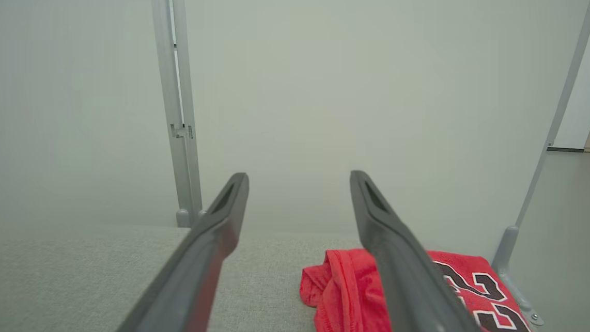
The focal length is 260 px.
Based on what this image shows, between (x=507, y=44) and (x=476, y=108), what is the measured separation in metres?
0.164

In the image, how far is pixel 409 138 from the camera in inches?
27.17

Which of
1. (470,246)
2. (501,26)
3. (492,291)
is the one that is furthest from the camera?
(470,246)

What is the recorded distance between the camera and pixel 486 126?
0.671 m

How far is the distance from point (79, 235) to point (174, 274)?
0.531 metres

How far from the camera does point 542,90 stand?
2.083 feet

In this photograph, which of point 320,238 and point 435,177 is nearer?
point 320,238

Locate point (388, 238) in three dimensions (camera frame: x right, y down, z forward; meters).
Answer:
(0.028, 0.022, 0.077)

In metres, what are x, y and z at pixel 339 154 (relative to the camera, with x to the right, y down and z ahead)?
(0.124, -0.031, 0.712)

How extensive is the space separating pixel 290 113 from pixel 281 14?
0.782 ft

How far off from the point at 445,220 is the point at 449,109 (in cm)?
33.0

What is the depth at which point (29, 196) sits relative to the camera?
79.5 cm

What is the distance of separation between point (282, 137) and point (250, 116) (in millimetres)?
104

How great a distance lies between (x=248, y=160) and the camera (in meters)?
0.728

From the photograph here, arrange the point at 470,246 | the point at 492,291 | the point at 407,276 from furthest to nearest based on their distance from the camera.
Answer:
the point at 470,246, the point at 492,291, the point at 407,276

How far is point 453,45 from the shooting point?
0.611 metres

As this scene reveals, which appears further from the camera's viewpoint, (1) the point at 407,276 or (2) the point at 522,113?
(2) the point at 522,113

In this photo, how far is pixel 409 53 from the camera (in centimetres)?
62.1

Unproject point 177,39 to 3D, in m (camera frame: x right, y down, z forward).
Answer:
(-0.297, -0.321, 0.628)

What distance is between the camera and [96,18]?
61.7 cm

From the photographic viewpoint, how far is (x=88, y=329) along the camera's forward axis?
0.902ft

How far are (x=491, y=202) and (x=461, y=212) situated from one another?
88mm

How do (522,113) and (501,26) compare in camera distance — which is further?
(522,113)
